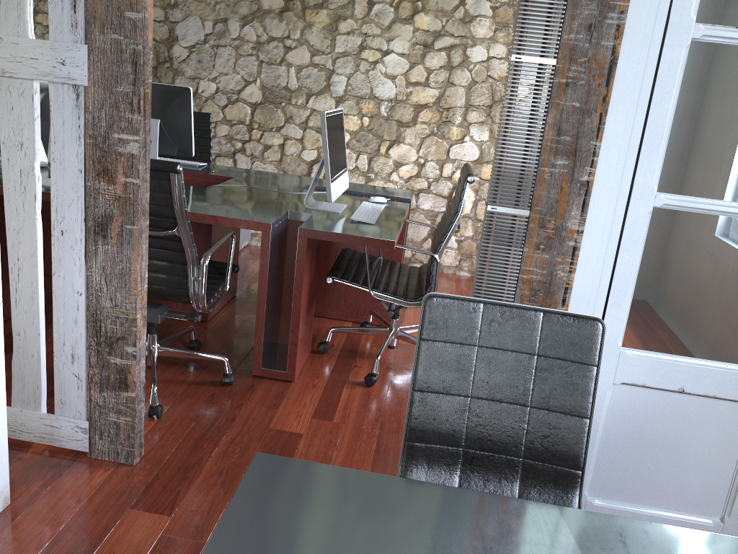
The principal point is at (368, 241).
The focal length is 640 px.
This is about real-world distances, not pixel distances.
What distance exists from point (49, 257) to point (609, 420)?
334cm

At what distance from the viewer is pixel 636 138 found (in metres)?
1.67

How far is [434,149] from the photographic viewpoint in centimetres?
467

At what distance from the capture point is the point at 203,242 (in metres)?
3.38

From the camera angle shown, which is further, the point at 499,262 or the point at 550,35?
the point at 499,262

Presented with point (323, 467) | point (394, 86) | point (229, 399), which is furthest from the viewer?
point (394, 86)

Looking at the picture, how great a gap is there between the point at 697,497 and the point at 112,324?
1.90 metres

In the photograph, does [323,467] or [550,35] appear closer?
[323,467]

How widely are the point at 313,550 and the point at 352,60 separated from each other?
400 centimetres

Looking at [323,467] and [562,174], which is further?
[562,174]

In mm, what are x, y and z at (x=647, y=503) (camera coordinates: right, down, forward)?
(843, 791, 1930)

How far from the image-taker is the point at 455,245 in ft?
15.8

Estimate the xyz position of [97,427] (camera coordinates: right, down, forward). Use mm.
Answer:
(-938, 643, 2206)

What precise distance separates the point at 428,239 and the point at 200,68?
213 cm

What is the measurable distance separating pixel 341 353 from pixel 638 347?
69.1 inches

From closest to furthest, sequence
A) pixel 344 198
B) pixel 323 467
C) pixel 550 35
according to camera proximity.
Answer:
1. pixel 323 467
2. pixel 550 35
3. pixel 344 198

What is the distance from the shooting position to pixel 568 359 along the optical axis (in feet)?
4.88

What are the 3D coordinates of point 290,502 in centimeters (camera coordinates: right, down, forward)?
(-14, 46, 113)

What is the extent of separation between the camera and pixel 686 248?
5.69ft

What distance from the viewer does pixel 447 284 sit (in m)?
4.61

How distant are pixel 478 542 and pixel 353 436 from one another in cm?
151

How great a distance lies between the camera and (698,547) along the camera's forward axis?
1.14m

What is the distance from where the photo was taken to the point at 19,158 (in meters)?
2.01
